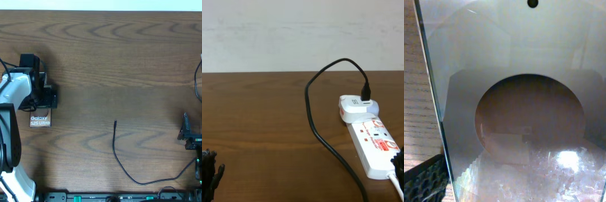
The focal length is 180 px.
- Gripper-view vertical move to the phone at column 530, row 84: Up.
